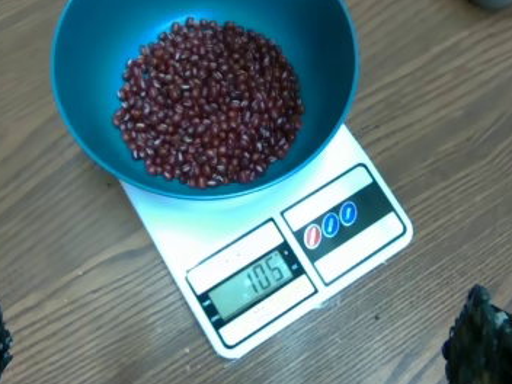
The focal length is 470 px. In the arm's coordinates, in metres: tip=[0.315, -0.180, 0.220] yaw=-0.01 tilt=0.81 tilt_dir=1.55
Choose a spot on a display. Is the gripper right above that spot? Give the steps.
Display: at (259, 278)
Where the gripper would land: (230, 327)
Offset right in the picture ≈ 0.018 m
Offset up in the picture ≈ 0.030 m
Picture right, in the arm's axes = (cos(yaw), sin(yaw)) = (cos(-0.01), sin(-0.01)) = (1.000, -0.010)
Picture up, in the arm's axes = (-sin(yaw), cos(yaw)) = (0.010, 1.000)
Move = offset right * picture right + offset up * picture up = 0.018 * (1.000, -0.010) + 0.030 * (0.010, 1.000) = (0.018, 0.030) m
Goal = tip + move = (0.315, -0.180) + (0.018, 0.030) = (0.333, -0.150) m
Length of the move = sqrt(0.018^2 + 0.030^2) = 0.035 m
Lined up (within 0.02 m)? 0.035 >= 0.02, so no
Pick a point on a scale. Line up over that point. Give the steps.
Scale: at (266, 249)
Where the gripper would land: (230, 327)
Offset right in the picture ≈ 0.023 m
Offset up in the picture ≈ 0.048 m
Picture right, in the arm's axes = (cos(yaw), sin(yaw)) = (cos(-0.01), sin(-0.01)) = (1.000, -0.010)
Picture up, in the arm's axes = (-sin(yaw), cos(yaw)) = (0.010, 1.000)
Move = offset right * picture right + offset up * picture up = 0.023 * (1.000, -0.010) + 0.048 * (0.010, 1.000) = (0.023, 0.048) m
Goal = tip + move = (0.315, -0.180) + (0.023, 0.048) = (0.338, -0.132) m
Length of the move = sqrt(0.023^2 + 0.048^2) = 0.053 m
Lined up to begin with (within 0.02 m)? 0.053 >= 0.02, so no
